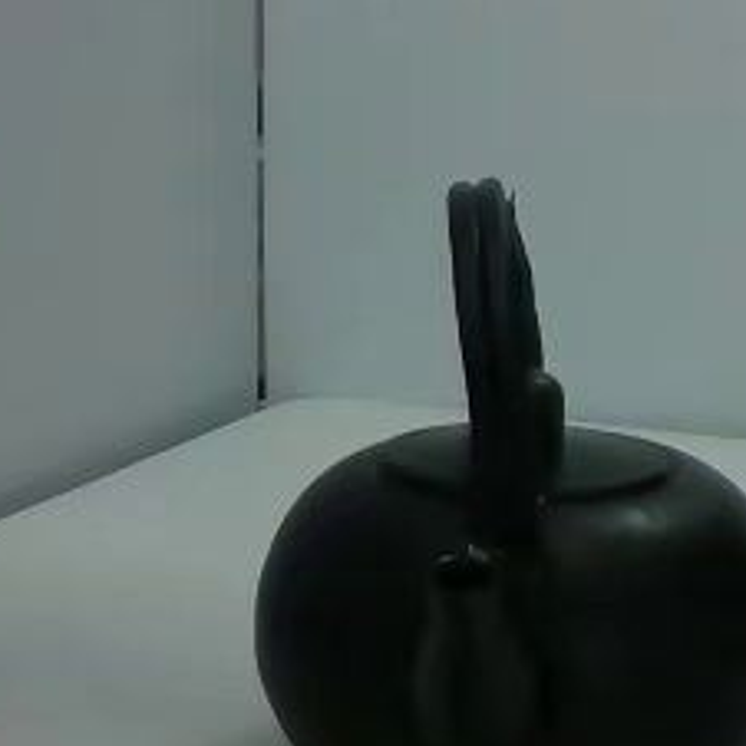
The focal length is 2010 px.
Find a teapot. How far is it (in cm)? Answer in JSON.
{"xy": [533, 642], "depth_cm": 43.4}
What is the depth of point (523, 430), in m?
0.447
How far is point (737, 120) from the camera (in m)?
0.855
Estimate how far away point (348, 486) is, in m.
0.487
